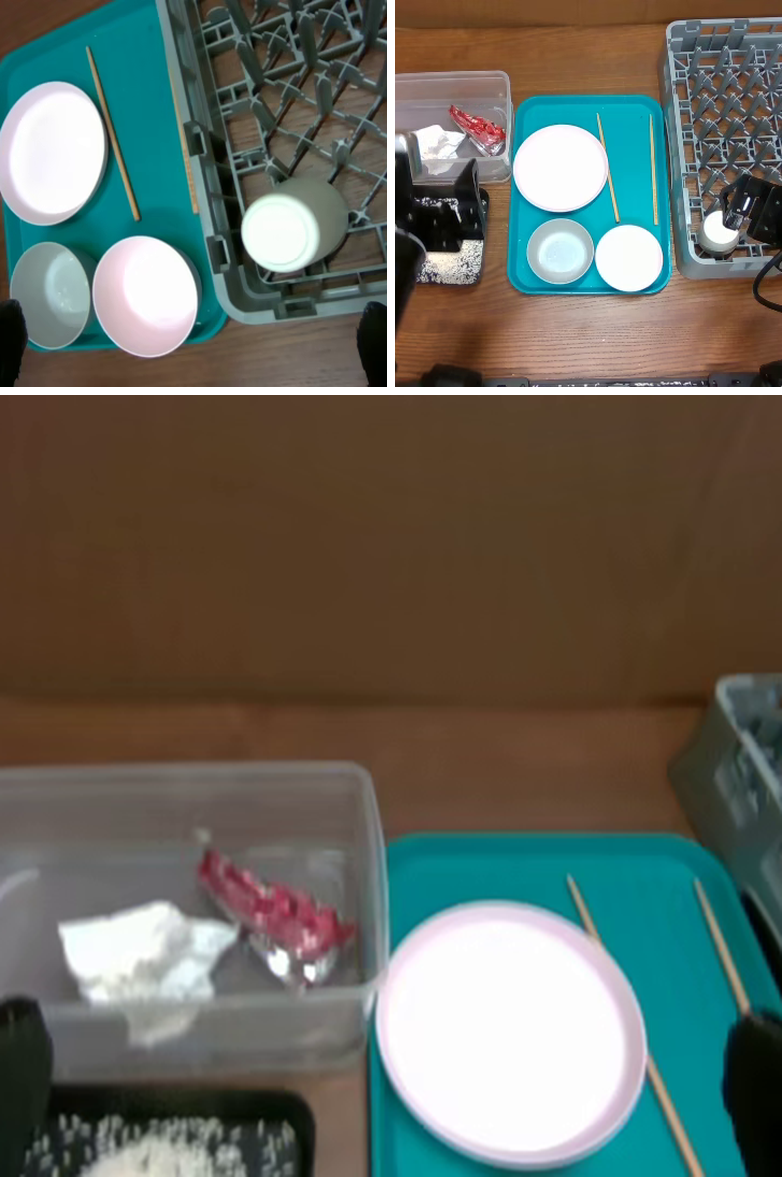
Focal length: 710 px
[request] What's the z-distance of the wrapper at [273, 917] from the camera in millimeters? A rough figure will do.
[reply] 514 millimetres.
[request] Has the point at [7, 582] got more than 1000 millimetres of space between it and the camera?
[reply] Nope.
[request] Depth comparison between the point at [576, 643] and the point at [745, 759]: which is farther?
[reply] The point at [576, 643].
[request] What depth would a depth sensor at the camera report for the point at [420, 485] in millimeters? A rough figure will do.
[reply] 562 millimetres.
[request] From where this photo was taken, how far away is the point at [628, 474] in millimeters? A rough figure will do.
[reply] 561 millimetres.
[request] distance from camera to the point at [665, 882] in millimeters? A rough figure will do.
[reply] 594 millimetres.
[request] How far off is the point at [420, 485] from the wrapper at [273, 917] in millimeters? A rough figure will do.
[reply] 357 millimetres.
